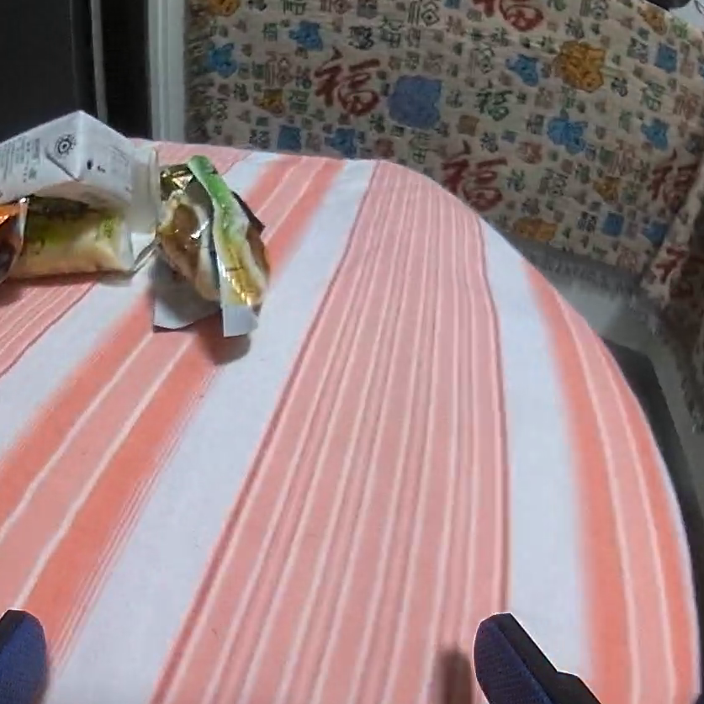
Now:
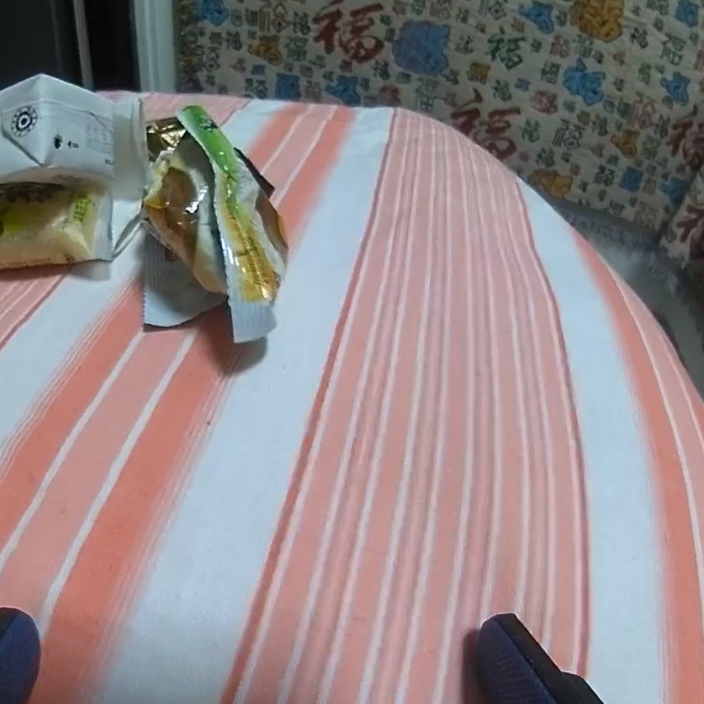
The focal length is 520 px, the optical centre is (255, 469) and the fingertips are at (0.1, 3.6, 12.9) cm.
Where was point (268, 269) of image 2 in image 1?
[252, 283]
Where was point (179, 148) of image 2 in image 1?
[187, 190]
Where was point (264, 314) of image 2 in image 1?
[248, 316]
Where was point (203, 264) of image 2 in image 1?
[203, 277]
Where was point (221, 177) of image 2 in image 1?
[219, 212]
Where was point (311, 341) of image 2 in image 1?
[286, 342]
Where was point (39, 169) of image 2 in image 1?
[73, 184]
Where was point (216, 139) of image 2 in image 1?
[216, 183]
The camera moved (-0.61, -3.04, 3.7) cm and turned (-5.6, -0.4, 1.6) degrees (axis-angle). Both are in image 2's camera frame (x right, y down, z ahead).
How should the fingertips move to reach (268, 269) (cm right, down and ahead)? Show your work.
Same point in image 1: (252, 283)
Lens distortion: small
Without the rotation = (252, 283) rotated by (5.6, 0.4, -1.6) degrees = (249, 224)
Parallax in y = 224 - 269 = -45 px
Pixels from centre = 224 - 469 = -245 px
Depth = (focal length * move down - pixels from centre * move ahead) / parallax = (520 * (-3.04) - (-245) * 3.7) / (-45) = (-1580.8 - (-906.5)) / (-45) = -674.3 / (-45) = 15.0 cm
Right of the camera ~ 0.4 cm
Down from the camera ~ -6.1 cm
From the fingertips = (right, down, depth) - fingertips = (0.4, -6.1, 15.0) - (0.1, 3.6, 12.9) = (0.3, -9.7, 2.1) cm
Is that point where the fingertips would close? no
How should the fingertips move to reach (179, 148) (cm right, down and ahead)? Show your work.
Same point in image 1: (187, 190)
Lens distortion: too large to triangulate
Depth ~ 15.6 cm
Right of the camera ~ -2.7 cm
Down from the camera ~ -11.3 cm
From the fingertips = (right, down, depth) - fingertips = (-2.7, -11.3, 15.6) - (0.1, 3.6, 12.9) = (-2.8, -14.9, 2.7) cm
Is that point where the fingertips would close? no
